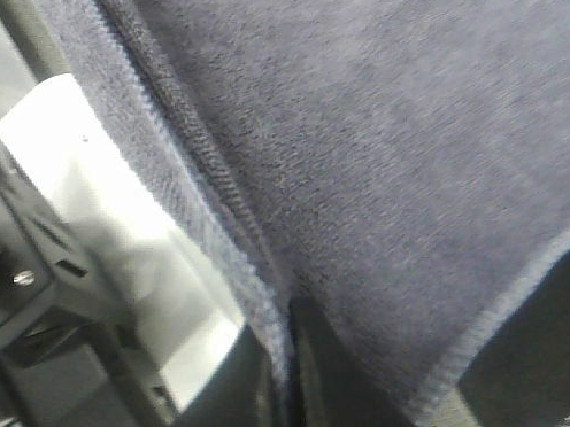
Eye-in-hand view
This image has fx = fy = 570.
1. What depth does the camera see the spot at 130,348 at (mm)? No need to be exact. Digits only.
508
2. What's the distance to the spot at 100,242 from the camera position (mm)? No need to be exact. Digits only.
593
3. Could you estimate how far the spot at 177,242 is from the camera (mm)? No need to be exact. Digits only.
570
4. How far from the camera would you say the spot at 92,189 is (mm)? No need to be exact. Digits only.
598
